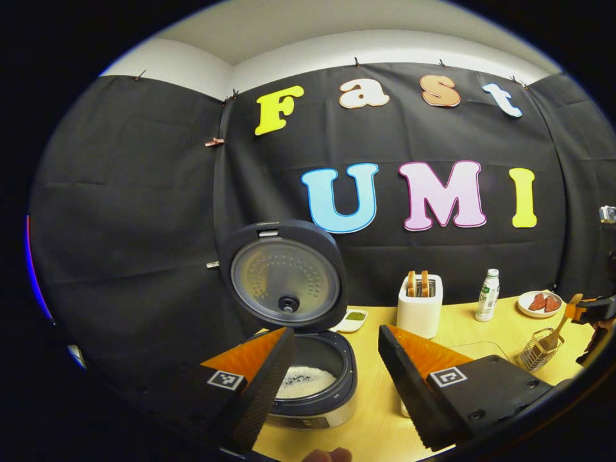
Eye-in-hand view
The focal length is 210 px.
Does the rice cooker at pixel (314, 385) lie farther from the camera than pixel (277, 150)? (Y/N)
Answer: N.
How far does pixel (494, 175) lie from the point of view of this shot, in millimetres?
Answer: 536 mm, roughly.
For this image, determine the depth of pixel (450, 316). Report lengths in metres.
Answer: Around 0.519 m.
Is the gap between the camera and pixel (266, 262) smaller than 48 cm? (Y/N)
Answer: Y.
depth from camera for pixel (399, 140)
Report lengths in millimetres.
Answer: Its depth is about 702 mm.
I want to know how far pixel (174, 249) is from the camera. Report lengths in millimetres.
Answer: About 769 mm.
